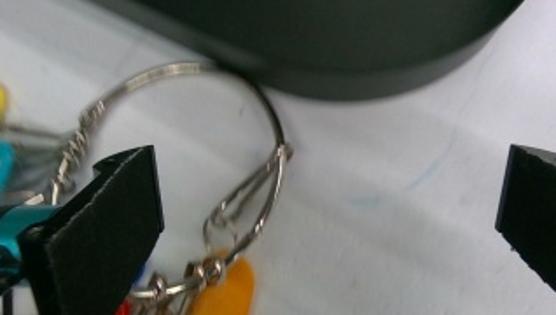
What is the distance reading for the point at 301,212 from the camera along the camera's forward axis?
0.14m

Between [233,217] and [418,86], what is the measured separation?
0.280 ft

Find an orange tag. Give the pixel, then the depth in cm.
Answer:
(219, 308), 13.2 cm

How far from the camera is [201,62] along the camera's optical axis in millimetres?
157

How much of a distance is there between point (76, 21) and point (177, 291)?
124 millimetres

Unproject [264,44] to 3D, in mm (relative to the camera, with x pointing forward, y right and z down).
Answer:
(155, -5, -46)

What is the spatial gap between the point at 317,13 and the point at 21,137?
13.2 centimetres

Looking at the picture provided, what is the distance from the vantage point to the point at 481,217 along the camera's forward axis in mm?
135

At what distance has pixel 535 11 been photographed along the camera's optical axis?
14.9 cm

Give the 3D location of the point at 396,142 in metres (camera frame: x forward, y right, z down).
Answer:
(0.143, 0.045, -0.006)

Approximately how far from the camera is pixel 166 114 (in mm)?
154

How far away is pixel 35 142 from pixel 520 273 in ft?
0.62

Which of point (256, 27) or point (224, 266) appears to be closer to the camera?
point (224, 266)

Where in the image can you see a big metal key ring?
(268,112)

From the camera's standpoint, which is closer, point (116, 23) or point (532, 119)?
point (532, 119)

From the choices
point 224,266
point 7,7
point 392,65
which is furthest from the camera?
point 7,7

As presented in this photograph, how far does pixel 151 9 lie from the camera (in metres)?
0.13

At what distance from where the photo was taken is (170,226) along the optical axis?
0.475ft

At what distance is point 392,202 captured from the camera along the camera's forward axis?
0.14m
